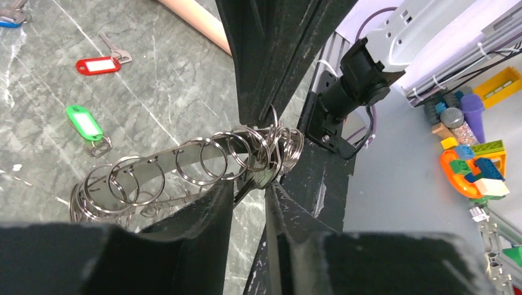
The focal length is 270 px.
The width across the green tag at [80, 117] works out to 20 millimeters.
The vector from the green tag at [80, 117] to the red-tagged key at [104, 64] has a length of 84 millimeters.
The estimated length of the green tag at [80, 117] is 49 millimeters.
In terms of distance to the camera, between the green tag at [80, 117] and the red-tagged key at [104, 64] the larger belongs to the red-tagged key.
